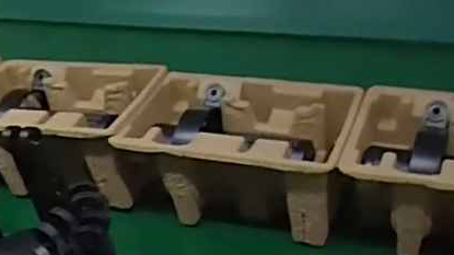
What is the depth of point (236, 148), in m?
0.594
